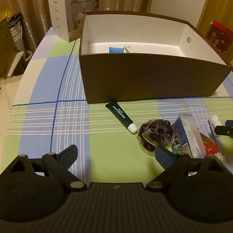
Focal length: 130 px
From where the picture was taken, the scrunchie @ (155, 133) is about 21 centimetres away.
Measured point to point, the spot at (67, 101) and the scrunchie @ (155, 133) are 19 centimetres apart.
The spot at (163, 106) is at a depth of 28 centimetres.
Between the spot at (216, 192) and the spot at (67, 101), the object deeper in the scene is the spot at (67, 101).
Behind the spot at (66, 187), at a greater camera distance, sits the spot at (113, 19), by 26 centimetres.
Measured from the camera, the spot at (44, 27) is 104 centimetres away.
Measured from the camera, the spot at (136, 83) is 24 centimetres away.
